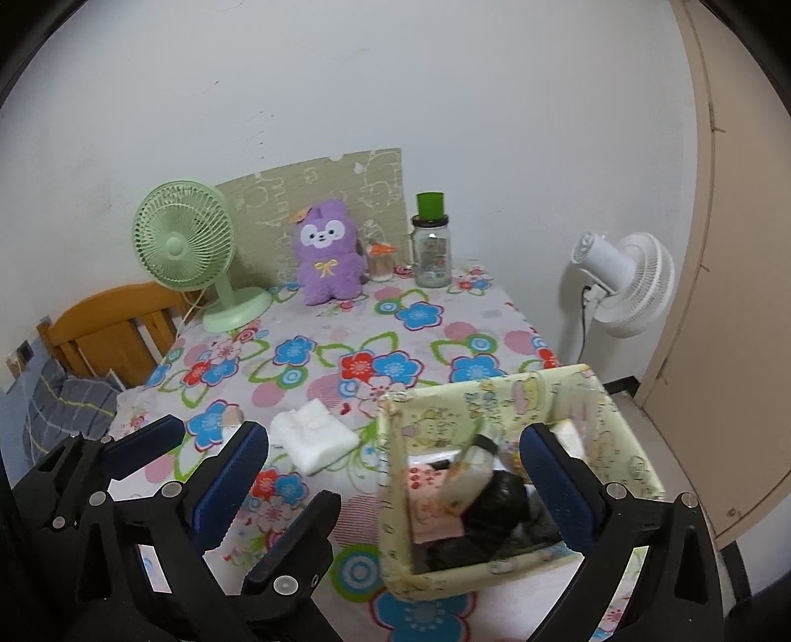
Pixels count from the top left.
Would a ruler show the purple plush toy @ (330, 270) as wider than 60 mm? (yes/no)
yes

